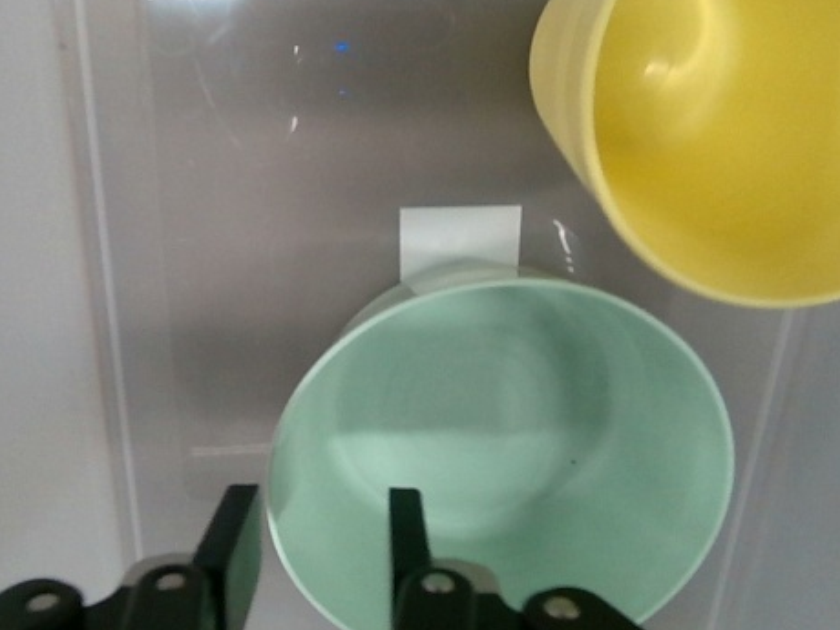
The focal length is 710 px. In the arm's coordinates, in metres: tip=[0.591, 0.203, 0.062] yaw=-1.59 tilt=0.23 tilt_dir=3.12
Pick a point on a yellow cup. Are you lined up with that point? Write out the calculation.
Yellow cup: at (740, 59)
Where the gripper would land: (334, 422)
Offset right in the image ≈ 0.111 m
Offset up in the image ≈ 0.107 m
Image right, in the arm's axes = (cos(yaw), sin(yaw)) = (cos(-1.59), sin(-1.59)) = (-0.019, -1.000)
Image up, in the arm's axes = (-sin(yaw), cos(yaw)) = (1.000, -0.019)
Move = offset right × image right + offset up × image up = 0.111 × (-0.019, -1.000) + 0.107 × (1.000, -0.019) = (0.105, -0.113) m
Goal = tip + move = (0.591, 0.203) + (0.105, -0.113) = (0.696, 0.090) m
Distance to move = √(0.105² + (-0.113)²) = 0.154 m
Lined up (within 0.02 m)? 0.154 ≥ 0.02, so no
